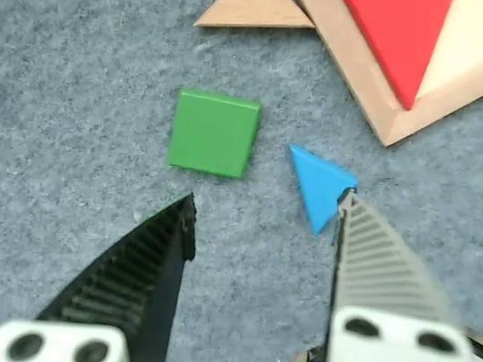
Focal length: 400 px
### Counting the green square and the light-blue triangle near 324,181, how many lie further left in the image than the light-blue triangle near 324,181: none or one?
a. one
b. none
a

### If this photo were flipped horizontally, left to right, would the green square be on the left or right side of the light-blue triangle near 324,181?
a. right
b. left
a

